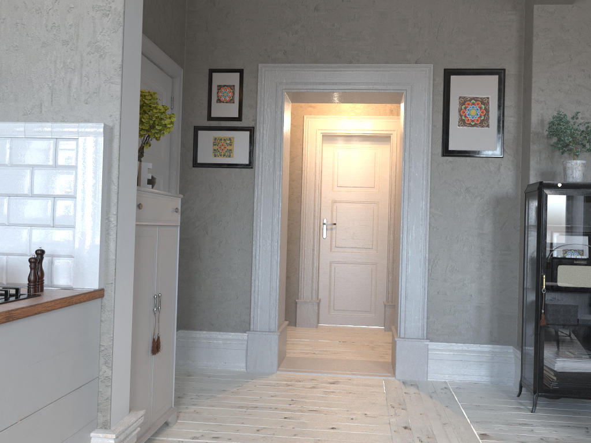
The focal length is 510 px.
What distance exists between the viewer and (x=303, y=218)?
5795 millimetres

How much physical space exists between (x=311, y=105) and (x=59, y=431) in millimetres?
4591

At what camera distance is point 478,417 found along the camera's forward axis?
10.2 ft

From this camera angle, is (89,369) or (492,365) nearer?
(89,369)

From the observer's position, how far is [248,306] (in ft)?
13.2

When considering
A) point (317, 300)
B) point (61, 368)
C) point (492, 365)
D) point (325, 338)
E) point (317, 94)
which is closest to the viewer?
point (61, 368)

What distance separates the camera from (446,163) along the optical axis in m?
3.90

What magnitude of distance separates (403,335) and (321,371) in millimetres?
695

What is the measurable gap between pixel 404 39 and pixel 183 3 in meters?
1.76

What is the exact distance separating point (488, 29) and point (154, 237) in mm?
2939

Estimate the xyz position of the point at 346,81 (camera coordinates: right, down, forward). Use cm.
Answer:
(22, -109, 396)

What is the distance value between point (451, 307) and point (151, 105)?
2563mm

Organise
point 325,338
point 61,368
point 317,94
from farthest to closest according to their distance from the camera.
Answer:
1. point 325,338
2. point 317,94
3. point 61,368

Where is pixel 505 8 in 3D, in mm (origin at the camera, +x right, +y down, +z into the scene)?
(1425, -1619, 3882)

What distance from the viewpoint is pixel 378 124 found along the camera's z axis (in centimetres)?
574

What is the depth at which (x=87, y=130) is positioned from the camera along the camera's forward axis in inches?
80.2

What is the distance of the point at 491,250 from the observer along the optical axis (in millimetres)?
3863

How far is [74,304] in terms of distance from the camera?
6.08ft

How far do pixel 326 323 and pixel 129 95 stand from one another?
425 centimetres

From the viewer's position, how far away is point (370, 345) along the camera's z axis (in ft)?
16.3

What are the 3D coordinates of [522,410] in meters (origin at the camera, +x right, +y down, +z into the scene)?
(1.30, 1.20, 3.25)

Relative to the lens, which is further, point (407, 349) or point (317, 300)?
point (317, 300)
